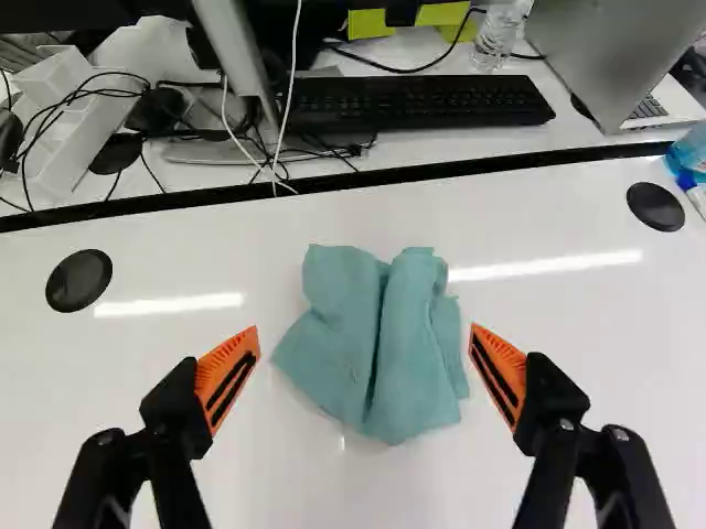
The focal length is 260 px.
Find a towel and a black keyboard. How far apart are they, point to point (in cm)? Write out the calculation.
Towel: pixel (382, 353), depth ≈ 28.0 cm
Black keyboard: pixel (414, 104), depth ≈ 42.5 cm
Offset in the image plane ≈ 36.5 cm
Depth offset = 42.5 − 28.0 = 14.5 cm
Distance = √(offset in the image plane² + depth offset²) = √(36.5² + 14.5²) = 39.3 cm
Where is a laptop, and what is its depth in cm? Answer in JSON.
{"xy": [618, 56], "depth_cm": 37.4}
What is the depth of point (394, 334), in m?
0.284
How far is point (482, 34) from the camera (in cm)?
45.1
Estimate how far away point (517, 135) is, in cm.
43.4
